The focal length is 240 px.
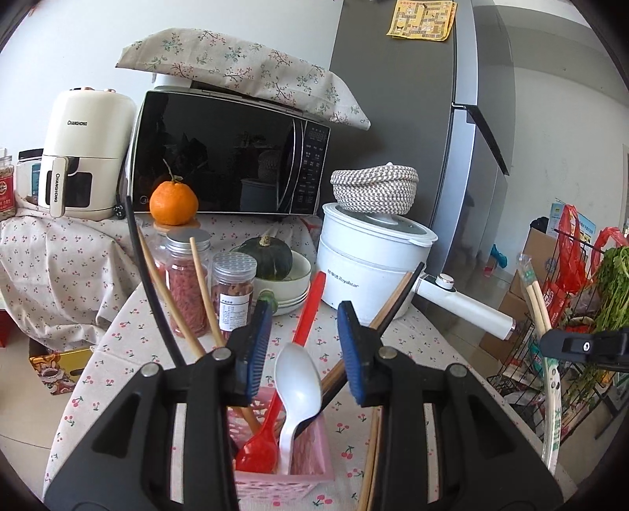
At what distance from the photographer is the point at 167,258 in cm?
25.8

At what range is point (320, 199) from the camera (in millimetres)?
717

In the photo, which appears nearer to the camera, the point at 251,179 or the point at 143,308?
the point at 143,308

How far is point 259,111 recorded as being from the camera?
1.476ft

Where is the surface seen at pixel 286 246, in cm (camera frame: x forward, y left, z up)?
(42.7, 3.0, 0.1)

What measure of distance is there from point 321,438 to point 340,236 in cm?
32.0

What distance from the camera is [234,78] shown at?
0.37 meters

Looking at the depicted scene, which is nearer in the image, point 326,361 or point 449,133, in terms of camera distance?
point 326,361

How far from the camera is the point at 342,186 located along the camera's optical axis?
43.9 cm

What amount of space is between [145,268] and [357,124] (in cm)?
57.9

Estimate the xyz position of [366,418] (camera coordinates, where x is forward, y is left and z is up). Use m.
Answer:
(0.227, -0.074, -0.202)

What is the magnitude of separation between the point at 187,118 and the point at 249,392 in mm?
472

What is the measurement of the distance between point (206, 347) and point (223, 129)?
1.310 ft

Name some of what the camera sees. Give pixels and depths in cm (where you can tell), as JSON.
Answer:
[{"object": "white electric pot", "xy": [369, 263], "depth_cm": 37.8}, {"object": "microwave", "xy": [228, 165], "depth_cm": 46.5}, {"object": "white spoon", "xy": [297, 386], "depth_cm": 10.3}, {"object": "red spoon", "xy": [259, 451], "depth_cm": 11.2}, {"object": "pink perforated utensil basket", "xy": [314, 463]}, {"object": "green squash", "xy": [271, 256], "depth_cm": 38.9}]

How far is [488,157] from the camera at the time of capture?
536 mm

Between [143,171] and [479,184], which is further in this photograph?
[479,184]

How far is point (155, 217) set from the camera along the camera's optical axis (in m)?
0.33

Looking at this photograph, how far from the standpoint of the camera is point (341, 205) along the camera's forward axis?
0.46 metres
